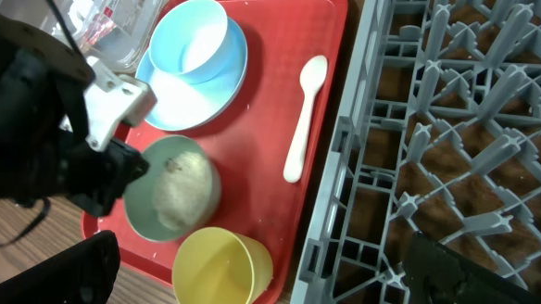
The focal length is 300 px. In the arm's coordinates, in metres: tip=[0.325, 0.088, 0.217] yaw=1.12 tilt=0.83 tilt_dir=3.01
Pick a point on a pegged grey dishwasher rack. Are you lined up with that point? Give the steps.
Pegged grey dishwasher rack: at (499, 87)
Spot straight below the gripper: (323, 246)
Error right in the picture ≈ 0.137 m
Error up in the picture ≈ 0.113 m
Picture right, in the arm's axes = (cos(yaw), sin(yaw)) = (cos(1.12), sin(1.12)) = (0.436, 0.900)
Picture up, in the arm's axes = (-sin(yaw), cos(yaw)) = (-0.900, 0.436)
Move = error right · picture right + error up · picture up = 0.137 · (0.436, 0.900) + 0.113 · (-0.900, 0.436) = (-0.042, 0.173) m
New position = tip + move = (0.325, 0.088) + (-0.042, 0.173) = (0.283, 0.261) m
Distance to move = √((-0.042)² + 0.173²) = 0.178 m
Lined up (within 0.02 m)? 0.178 ≥ 0.02, so no
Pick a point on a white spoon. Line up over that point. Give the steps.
White spoon: at (314, 71)
Spot straight below the gripper: (323, 246)
Error right in the picture ≈ -0.010 m
Error up in the picture ≈ 0.194 m
Picture right, in the arm's axes = (cos(yaw), sin(yaw)) = (cos(1.12), sin(1.12)) = (0.436, 0.900)
Picture up, in the arm's axes = (-sin(yaw), cos(yaw)) = (-0.900, 0.436)
Move = error right · picture right + error up · picture up = -0.010 · (0.436, 0.900) + 0.194 · (-0.900, 0.436) = (-0.179, 0.076) m
New position = tip + move = (0.325, 0.088) + (-0.179, 0.076) = (0.146, 0.164) m
Distance to move = √((-0.179)² + 0.076²) = 0.194 m
Lined up before the move (within 0.02 m)? 0.194 ≥ 0.02, so no
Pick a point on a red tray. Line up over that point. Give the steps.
Red tray: at (289, 16)
Spot straight below the gripper: (323, 246)
Error right in the picture ≈ -0.040 m
Error up in the picture ≈ 0.289 m
Picture right, in the arm's axes = (cos(yaw), sin(yaw)) = (cos(1.12), sin(1.12)) = (0.436, 0.900)
Picture up, in the arm's axes = (-sin(yaw), cos(yaw)) = (-0.900, 0.436)
Move = error right · picture right + error up · picture up = -0.040 · (0.436, 0.900) + 0.289 · (-0.900, 0.436) = (-0.278, 0.090) m
New position = tip + move = (0.325, 0.088) + (-0.278, 0.090) = (0.047, 0.178) m
Distance to move = √((-0.278)² + 0.090²) = 0.292 m
Lined up before the move (within 0.02 m)? 0.292 ≥ 0.02, so no
